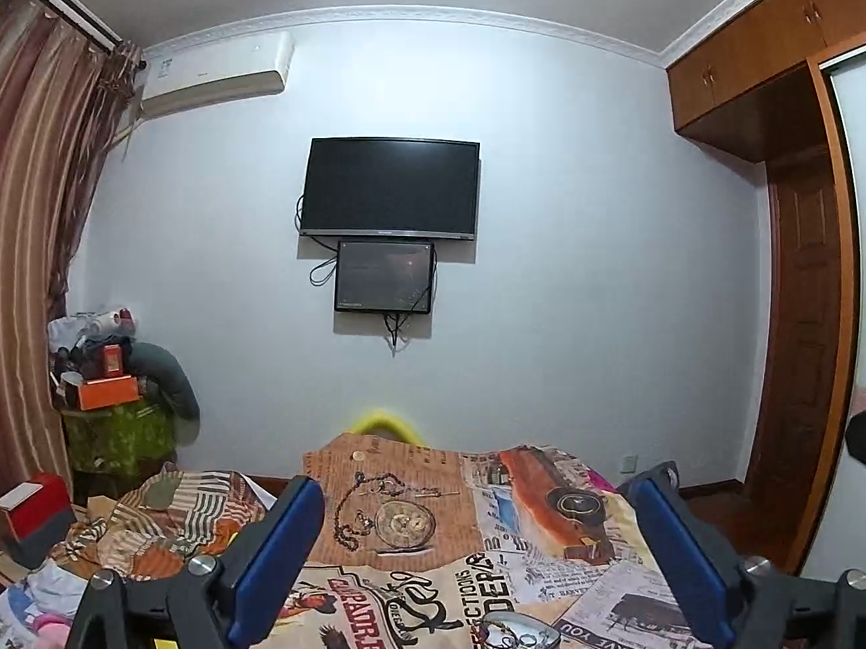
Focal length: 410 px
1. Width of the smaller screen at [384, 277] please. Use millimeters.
The smaller screen at [384, 277]: about 405 mm.
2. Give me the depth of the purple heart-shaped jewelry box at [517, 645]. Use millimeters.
I'd say 395 mm.
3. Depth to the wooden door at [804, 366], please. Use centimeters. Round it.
About 162 cm.
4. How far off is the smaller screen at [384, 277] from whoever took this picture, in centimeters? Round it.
Close to 155 cm.
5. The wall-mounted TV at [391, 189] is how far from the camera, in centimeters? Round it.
Depth: 151 cm.
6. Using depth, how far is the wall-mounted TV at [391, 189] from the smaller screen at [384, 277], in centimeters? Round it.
About 37 cm, straight-line.
